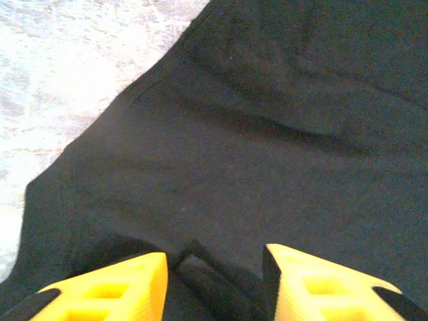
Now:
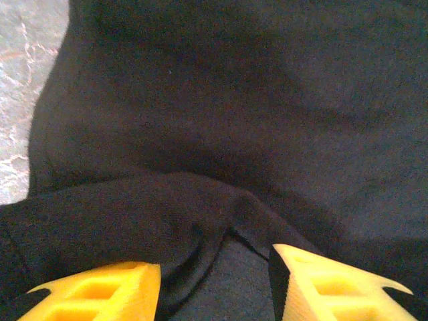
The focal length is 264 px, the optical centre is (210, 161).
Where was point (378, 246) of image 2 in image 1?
[341, 255]
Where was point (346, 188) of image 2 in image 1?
[322, 207]
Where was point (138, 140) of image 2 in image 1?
[186, 146]
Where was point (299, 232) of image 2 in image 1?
[284, 232]
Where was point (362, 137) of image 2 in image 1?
[339, 172]
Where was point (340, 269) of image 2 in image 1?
on the gripper
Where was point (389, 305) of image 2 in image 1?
on the gripper
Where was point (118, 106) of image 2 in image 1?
[178, 122]
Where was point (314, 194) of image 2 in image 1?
[298, 206]
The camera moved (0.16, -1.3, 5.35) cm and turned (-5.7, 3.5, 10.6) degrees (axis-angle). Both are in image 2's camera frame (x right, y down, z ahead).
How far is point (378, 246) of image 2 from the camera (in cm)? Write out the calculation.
Same point in image 1: (341, 255)
Lens distortion: small
Without the rotation = (341, 255) rotated by (5.7, -3.5, -10.6) degrees = (330, 202)
Disparity in x = 330 - 378 = -48 px
Pixels from centre = 330 - 210 = 120 px
Depth = (focal length × move right - pixels from centre × move ahead) / disparity = (264 × 0.16 - 120 × 5.35) / (-48) = (42.24 - 642) / (-48) = -599.76 / (-48) = 12.5 cm
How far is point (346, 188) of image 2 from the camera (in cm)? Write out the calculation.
Same point in image 1: (322, 207)
Lens distortion: small
Without the rotation = (322, 207) rotated by (5.7, -3.5, -10.6) degrees = (307, 161)
Disparity in x = 307 - 346 = -39 px
Pixels from centre = 307 - 210 = 97 px
Depth = (focal length × move right - pixels from centre × move ahead) / disparity = (264 × 0.16 - 97 × 5.35) / (-39) = (42.24 - 518.95) / (-39) = -476.71 / (-39) = 12.2 cm
